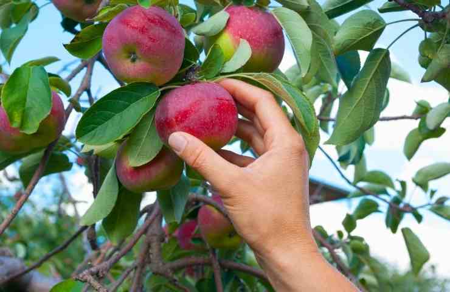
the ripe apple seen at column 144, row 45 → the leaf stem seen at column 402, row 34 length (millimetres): 258
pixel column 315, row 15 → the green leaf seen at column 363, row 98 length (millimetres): 87
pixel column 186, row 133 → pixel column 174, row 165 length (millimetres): 73
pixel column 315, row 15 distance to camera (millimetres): 825
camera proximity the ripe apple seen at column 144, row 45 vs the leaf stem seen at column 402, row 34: ripe apple
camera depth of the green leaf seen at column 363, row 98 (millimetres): 825
